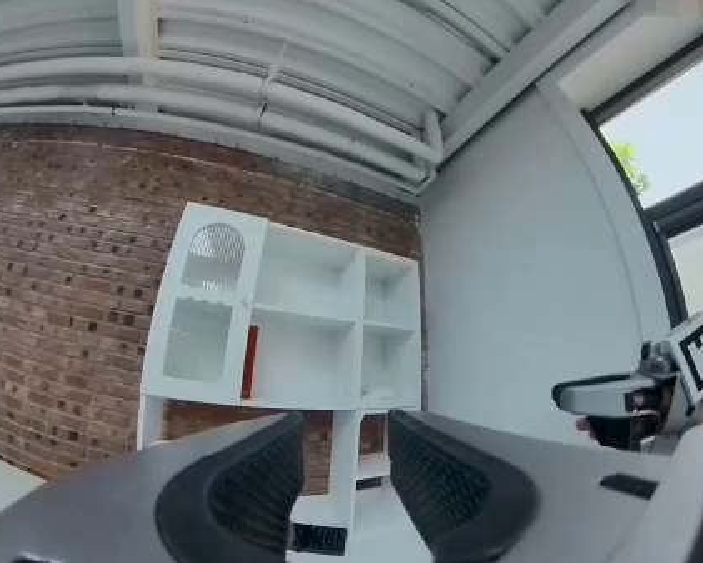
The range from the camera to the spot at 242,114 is one hundred six centimetres.
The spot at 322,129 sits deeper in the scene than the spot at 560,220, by thirty-four centimetres.
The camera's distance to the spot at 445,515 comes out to seven centimetres.
